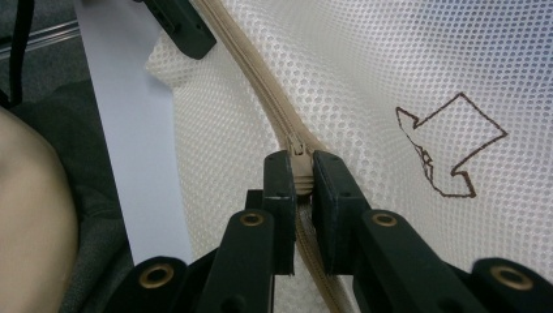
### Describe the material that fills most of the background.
Most of the background is white mesh fabric with small holes.

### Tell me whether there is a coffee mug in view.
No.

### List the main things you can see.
White mesh fabric, tan zipper, arrow drawing, black gripper jaws

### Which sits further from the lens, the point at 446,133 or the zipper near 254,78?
The point at 446,133

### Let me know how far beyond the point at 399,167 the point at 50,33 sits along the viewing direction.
Approximately 905 mm

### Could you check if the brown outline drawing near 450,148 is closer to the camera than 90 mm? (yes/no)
No

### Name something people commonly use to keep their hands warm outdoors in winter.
Gloves or mittens

